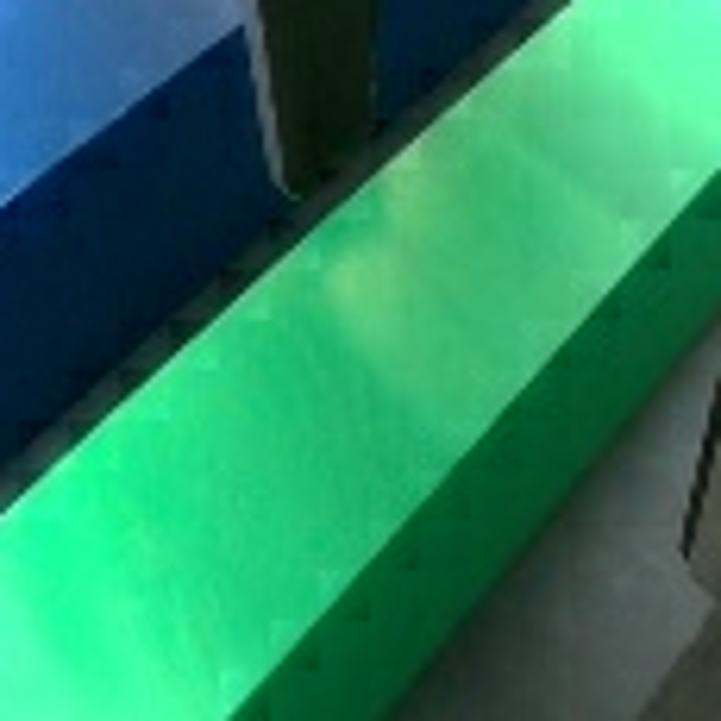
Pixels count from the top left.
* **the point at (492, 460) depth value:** 137 millimeters
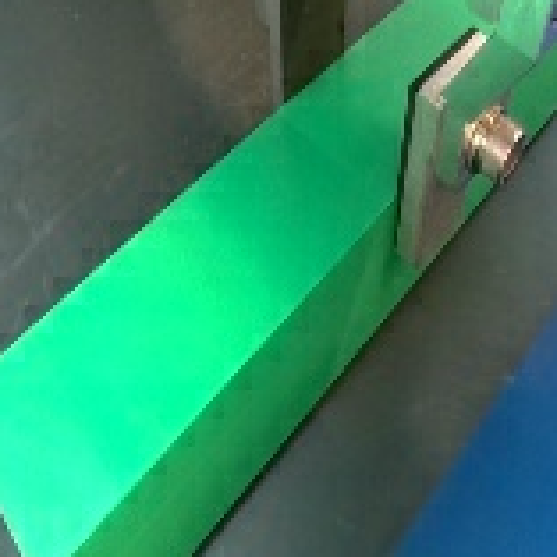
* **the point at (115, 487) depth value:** 98 millimeters
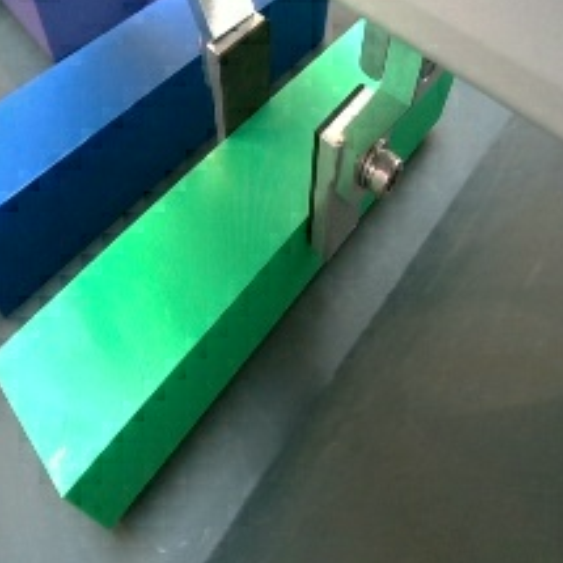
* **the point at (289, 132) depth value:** 158 millimeters
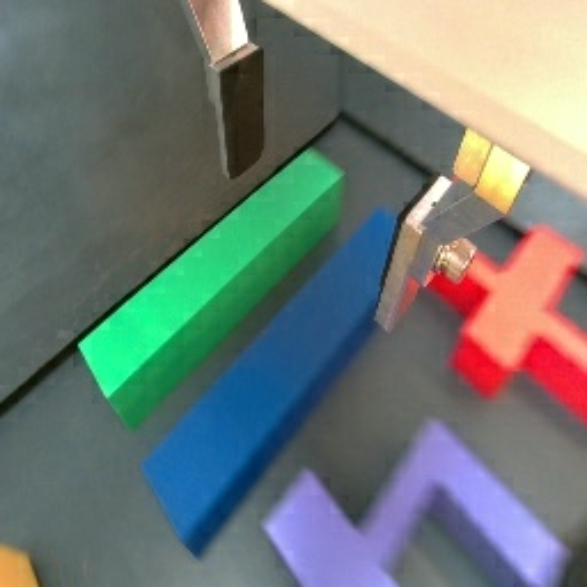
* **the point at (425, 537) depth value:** 192 millimeters
